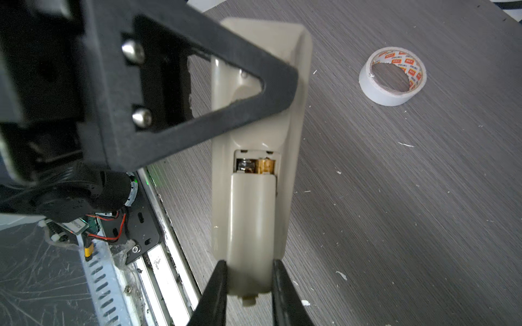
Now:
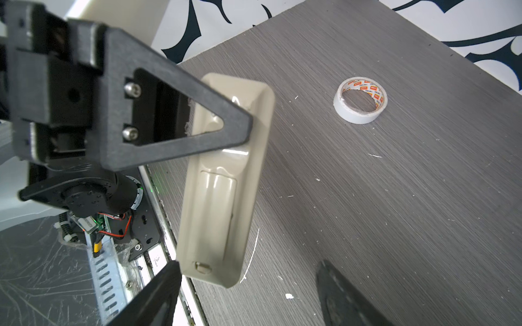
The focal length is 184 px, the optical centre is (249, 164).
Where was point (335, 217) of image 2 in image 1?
[357, 216]
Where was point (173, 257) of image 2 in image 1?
[176, 258]
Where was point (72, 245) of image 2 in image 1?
[61, 245]
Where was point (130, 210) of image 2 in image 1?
[124, 208]
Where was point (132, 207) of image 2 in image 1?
[126, 203]
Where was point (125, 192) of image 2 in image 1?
[116, 189]
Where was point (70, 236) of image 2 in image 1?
[58, 236]
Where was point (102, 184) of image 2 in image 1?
[82, 187]
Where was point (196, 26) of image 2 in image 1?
out of view
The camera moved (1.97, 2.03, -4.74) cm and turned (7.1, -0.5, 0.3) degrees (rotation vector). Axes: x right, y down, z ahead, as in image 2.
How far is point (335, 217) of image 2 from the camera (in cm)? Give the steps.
In image 1: (357, 216)
Lens distortion: small
Without the rotation = (357, 216) rotated by (-7.1, 0.5, -0.3) degrees = (364, 241)
Disparity in x = 364 - 335 = 29 px
Pixels from centre = 364 - 249 = 115 px
Depth = (focal length * move right - pixels from centre * move ahead) / disparity = (184 * 1.97 - 115 * (-4.74)) / 29 = (362.48 - (-545.1)) / 29 = 907.58 / 29 = 31.3 cm
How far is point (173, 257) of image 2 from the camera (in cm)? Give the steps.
In image 1: (176, 258)
Lens distortion: small, but non-square pixels can throw off triangulation
Depth by eye ~ 29.5 cm
